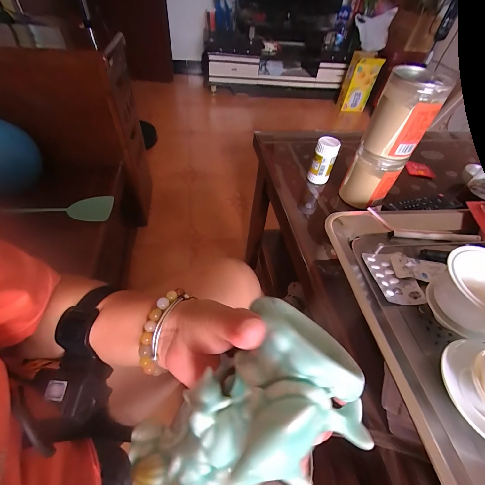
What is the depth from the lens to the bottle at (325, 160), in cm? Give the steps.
Edge pixels: (331, 136), (314, 184)
Physical size across the line of sight ≈ 10.4 cm
Size in pixels = sqrt((331 - 314)^2 + (184 - 136)^2) = 51 px
Focal length ≈ 260 px
Distance = focal length * physical size / size in pixels = 260 * 10.4 / 51 = 53.0 cm
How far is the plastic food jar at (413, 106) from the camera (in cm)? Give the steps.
Edge pixels: (427, 68), (386, 159)
Physical size across the line of sight ≈ 15.5 cm
Size in pixels = sqrt((427 - 386)^2 + (159 - 68)^2) = 100 px
Distance = focal length * physical size / size in pixels = 260 * 15.5 / 100 = 40.3 cm
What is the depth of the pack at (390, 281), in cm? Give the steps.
Edge pixels: (361, 254), (426, 302)
Physical size across the line of sight ≈ 10.7 cm
Size in pixels = sqrt((426 - 361)^2 + (302 - 254)^2) = 81 px
Distance = focal length * physical size / size in pixels = 260 * 10.7 / 81 = 34.3 cm
